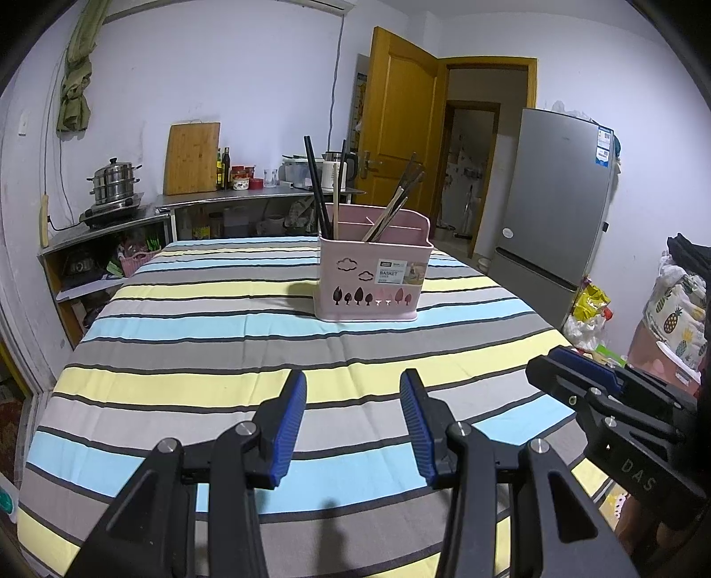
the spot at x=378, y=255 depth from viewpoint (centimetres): 33
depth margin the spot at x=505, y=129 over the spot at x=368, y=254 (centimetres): 189
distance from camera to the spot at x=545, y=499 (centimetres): 4
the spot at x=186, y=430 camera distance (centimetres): 19
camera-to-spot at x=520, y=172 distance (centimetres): 100
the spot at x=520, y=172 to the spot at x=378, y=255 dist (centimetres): 117
